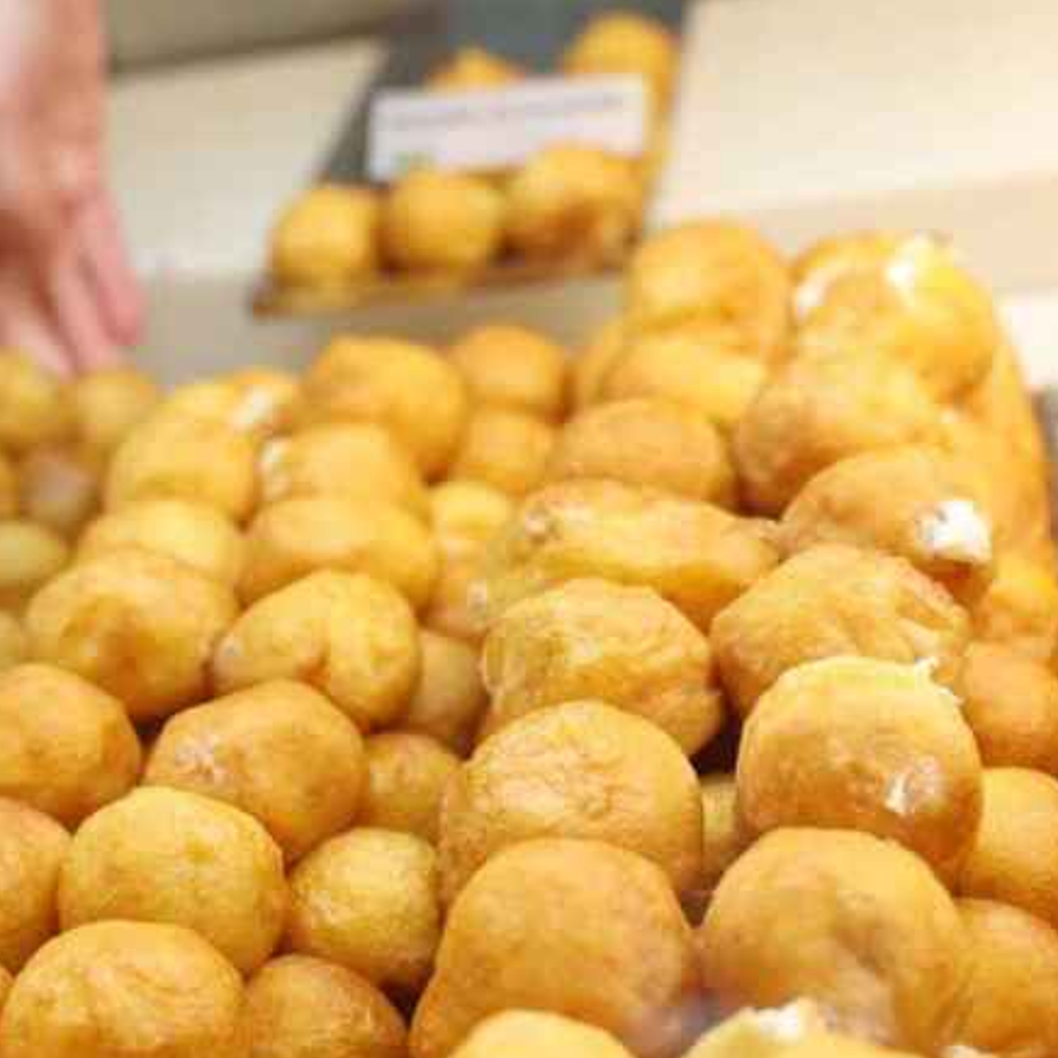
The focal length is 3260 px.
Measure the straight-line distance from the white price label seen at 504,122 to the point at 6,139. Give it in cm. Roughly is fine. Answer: 18cm
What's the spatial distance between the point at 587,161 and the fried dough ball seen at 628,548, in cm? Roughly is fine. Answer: 32cm
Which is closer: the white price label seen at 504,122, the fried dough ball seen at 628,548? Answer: the fried dough ball
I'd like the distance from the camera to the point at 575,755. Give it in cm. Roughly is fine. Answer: 66cm
